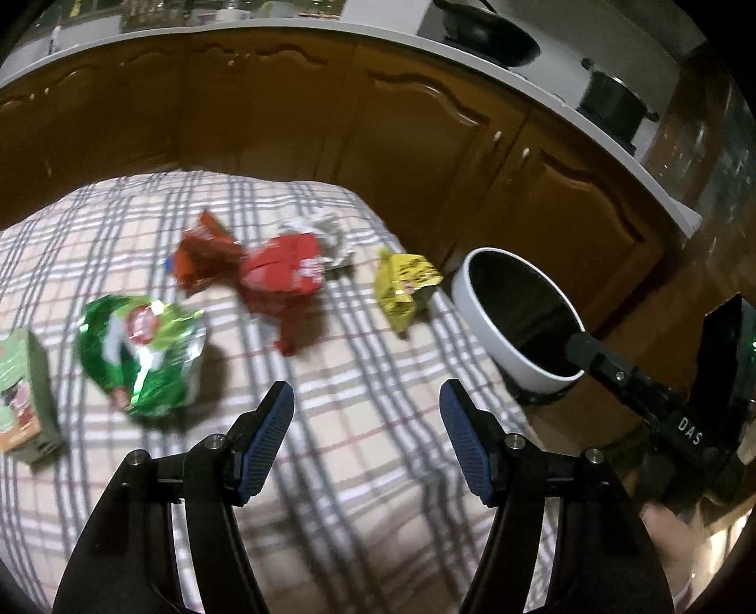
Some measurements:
From the camera's view, which way should the brown-red wrapper seen at (202, 255) not be slid if it is meant to get closer to the yellow wrapper seen at (404, 284) sideways: right or left? Answer: Left
Moving sideways, through which edge could the green foil bag seen at (141, 349) leave the frame only after the longer trip: right or left? Answer: Right
Which side of the yellow wrapper seen at (404, 284), right or left in the camera view, faces away from the brown-red wrapper seen at (202, 255)? Answer: Right
